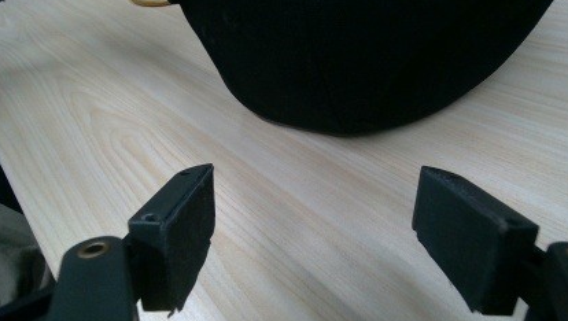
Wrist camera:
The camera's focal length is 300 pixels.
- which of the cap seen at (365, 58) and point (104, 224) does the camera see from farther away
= point (104, 224)
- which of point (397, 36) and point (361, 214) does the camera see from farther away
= point (361, 214)
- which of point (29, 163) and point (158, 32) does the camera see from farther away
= point (158, 32)
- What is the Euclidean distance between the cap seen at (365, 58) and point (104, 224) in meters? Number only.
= 0.156
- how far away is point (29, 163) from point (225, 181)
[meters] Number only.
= 0.156
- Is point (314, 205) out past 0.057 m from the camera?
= yes
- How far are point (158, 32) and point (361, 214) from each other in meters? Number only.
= 0.261
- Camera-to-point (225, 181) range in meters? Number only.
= 0.160
